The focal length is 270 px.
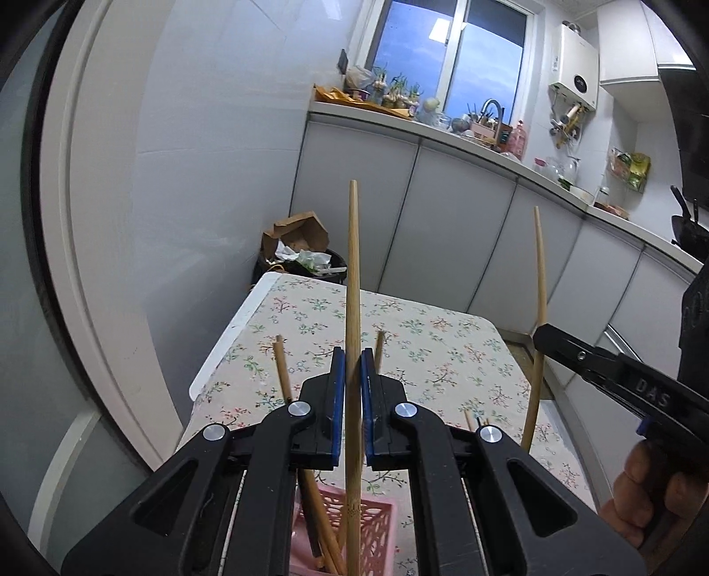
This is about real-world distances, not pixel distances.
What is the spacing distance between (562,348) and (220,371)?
38.8 centimetres

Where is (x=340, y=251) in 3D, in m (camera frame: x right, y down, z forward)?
(-0.055, -0.145, 1.032)

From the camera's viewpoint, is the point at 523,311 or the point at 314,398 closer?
the point at 314,398

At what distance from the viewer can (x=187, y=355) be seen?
1.553 ft

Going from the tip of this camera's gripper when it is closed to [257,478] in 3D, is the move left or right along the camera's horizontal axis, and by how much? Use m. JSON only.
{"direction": "left", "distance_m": 0.022}

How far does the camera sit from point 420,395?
0.400 metres

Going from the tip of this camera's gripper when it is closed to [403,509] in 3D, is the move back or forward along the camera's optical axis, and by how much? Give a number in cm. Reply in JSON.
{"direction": "forward", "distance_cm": 10.0}

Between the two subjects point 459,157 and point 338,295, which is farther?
point 459,157

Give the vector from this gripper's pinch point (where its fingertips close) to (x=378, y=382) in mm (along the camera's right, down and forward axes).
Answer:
(9, -3, -39)

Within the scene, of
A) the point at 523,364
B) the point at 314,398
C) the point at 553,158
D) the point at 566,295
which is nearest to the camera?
the point at 314,398

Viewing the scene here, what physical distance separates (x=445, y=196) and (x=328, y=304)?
0.632 m

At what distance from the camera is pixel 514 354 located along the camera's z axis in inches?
43.90

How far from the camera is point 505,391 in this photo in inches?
17.25

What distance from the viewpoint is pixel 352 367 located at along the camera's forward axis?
11.3cm

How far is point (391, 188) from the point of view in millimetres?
912

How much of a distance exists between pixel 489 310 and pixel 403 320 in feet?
2.394

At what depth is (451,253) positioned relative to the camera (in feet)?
3.289

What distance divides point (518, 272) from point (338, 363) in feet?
3.762

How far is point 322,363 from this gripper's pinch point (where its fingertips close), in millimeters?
297

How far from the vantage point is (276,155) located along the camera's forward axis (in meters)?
0.687

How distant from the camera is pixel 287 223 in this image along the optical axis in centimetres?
76.8

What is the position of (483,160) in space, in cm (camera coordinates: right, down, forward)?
(46.5, -46.8, 82.7)

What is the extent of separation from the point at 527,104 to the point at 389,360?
1.761m

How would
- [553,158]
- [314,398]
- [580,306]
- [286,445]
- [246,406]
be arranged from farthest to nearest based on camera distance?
[553,158], [580,306], [246,406], [314,398], [286,445]

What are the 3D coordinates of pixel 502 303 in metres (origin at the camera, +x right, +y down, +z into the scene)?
(0.653, 0.060, 1.083)

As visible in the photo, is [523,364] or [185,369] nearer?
[185,369]

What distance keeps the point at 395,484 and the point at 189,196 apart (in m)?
0.516
